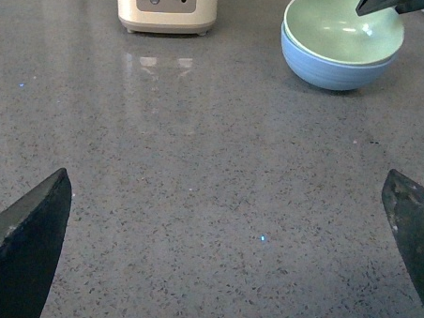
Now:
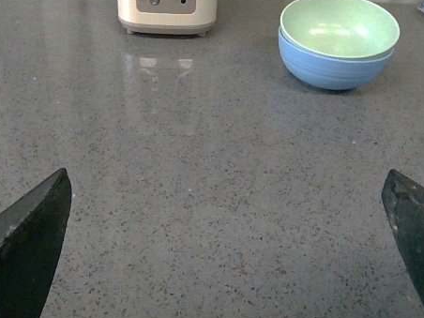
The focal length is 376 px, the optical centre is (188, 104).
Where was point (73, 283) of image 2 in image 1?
[74, 283]
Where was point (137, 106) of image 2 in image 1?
[137, 105]
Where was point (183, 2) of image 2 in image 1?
[183, 1]
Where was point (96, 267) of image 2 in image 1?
[96, 267]
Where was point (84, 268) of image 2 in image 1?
[85, 268]
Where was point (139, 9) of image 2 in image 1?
[139, 8]
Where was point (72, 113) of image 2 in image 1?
[72, 112]
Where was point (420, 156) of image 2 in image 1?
[421, 155]
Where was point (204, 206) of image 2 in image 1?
[204, 206]
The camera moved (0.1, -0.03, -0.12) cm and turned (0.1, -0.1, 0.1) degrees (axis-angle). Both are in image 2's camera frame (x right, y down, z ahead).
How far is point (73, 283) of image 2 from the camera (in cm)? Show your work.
In image 1: (74, 283)
Lens distortion: small
Corrected for the turn = (74, 283) rotated by (-0.1, 0.1, -0.1) degrees = (75, 284)
Shift in x = 75 - 73 = 2 px, too small to triangulate
Depth by eye ≈ 23.5 cm
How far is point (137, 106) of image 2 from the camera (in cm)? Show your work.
In image 1: (137, 105)
Lens distortion: small
Corrected for the turn = (137, 105) rotated by (-0.1, 0.1, -0.1) degrees = (138, 106)
Shift in x = 138 - 137 = 1 px, too small to triangulate
Depth by eye ≈ 41.0 cm
